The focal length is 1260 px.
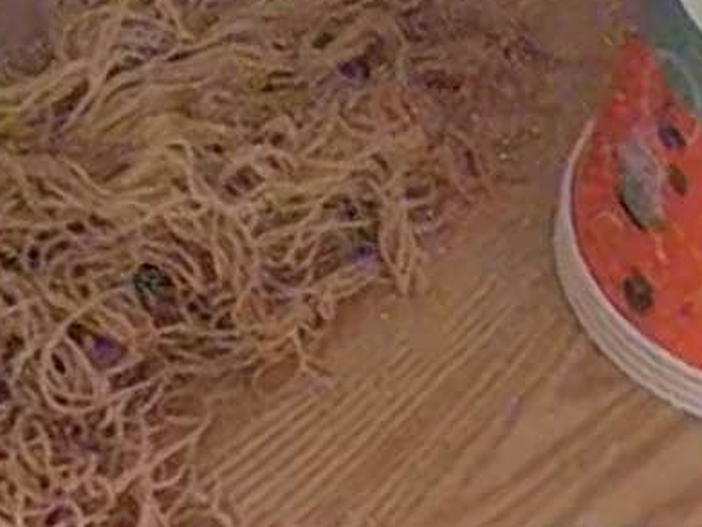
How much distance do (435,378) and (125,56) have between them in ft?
0.571

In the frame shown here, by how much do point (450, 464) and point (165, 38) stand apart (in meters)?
0.202

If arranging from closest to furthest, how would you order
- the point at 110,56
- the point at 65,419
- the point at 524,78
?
1. the point at 65,419
2. the point at 110,56
3. the point at 524,78

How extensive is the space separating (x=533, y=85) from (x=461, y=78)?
0.035m

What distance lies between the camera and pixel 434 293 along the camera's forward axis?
0.497 m

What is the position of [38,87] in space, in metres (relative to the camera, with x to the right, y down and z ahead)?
(-0.119, -0.067, 0.488)

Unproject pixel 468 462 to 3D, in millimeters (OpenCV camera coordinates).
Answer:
(43, 73, 464)

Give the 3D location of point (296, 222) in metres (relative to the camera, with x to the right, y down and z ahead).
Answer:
(-0.021, -0.016, 0.486)

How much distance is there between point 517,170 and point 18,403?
0.222 m

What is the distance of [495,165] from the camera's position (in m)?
0.529

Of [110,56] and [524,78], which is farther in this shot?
[524,78]

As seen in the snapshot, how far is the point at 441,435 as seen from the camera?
0.469 metres

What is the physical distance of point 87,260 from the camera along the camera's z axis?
45.7cm

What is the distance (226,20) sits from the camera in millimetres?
527

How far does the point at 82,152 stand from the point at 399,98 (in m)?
0.133

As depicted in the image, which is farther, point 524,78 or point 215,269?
point 524,78

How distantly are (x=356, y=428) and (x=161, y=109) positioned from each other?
0.142 metres

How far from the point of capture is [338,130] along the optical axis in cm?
50.3

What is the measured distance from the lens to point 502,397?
477mm

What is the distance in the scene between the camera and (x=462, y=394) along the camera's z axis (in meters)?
0.478

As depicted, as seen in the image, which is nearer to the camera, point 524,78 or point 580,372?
point 580,372

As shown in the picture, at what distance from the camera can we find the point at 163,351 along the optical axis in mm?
461

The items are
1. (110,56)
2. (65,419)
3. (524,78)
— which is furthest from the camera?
(524,78)
